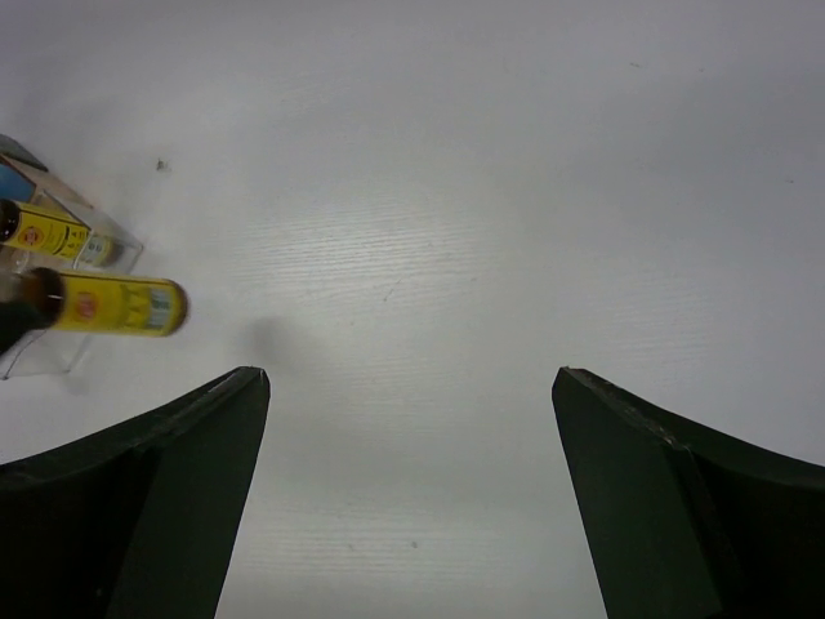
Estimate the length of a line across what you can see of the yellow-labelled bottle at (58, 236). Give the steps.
Real size ≈ 3.9 cm
Edges: (54, 255), (64, 211)
Size in the image = sqrt((64 - 54)^2 + (255 - 211)^2) = 45 px
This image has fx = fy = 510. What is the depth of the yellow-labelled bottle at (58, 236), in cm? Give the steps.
Distance = focal length * real size / size in the image = 510 * 3.9 / 45 = 44.2 cm
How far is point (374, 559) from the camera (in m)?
0.400
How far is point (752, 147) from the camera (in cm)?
35.5
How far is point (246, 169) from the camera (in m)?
0.468
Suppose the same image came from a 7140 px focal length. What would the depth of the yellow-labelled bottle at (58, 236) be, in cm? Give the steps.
Distance = focal length * real size / size in the image = 7140 * 3.9 / 45 = 618.8 cm
